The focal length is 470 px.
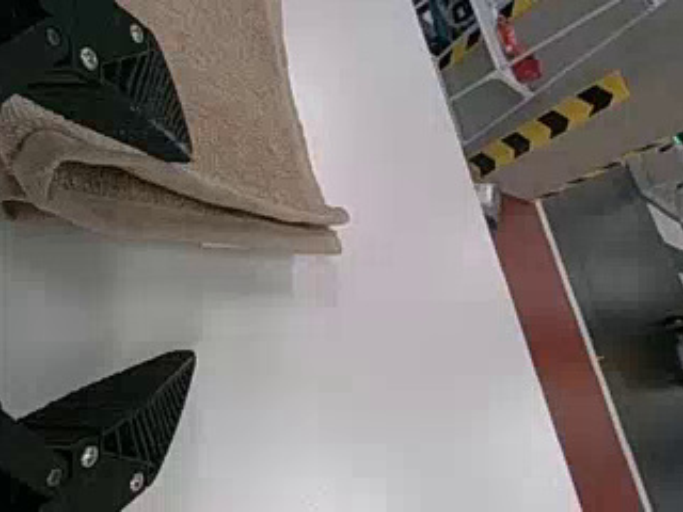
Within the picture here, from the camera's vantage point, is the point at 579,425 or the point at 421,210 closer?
the point at 421,210

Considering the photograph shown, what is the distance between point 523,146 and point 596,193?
250.1 cm

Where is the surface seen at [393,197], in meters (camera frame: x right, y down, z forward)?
(0.042, -0.047, 0.369)

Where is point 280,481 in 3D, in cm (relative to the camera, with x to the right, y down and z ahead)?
(-2.8, 10.5, 21.8)

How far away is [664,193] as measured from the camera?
6218 mm

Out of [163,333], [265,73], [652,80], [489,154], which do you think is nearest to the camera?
[163,333]

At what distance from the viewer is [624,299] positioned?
350.7 centimetres

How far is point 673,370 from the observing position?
12.120ft

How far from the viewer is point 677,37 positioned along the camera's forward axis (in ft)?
5.439

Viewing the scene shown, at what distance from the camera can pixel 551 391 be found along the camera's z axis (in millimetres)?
2180

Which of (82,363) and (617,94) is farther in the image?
(617,94)

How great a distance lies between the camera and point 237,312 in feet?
0.785

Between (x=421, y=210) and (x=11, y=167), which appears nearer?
(x=11, y=167)

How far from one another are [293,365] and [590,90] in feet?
6.860

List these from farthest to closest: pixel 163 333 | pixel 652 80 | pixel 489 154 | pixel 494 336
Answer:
1. pixel 489 154
2. pixel 652 80
3. pixel 494 336
4. pixel 163 333

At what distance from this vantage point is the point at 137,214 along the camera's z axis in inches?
7.78

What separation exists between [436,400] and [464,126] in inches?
87.12

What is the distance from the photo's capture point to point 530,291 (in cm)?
243.3

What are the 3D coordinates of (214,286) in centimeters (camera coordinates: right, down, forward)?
(-6.3, 1.5, 23.6)

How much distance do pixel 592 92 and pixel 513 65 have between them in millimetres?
404

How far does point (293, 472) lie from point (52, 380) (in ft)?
0.368

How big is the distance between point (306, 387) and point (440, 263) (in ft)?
0.579

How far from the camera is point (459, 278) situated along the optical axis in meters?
0.387
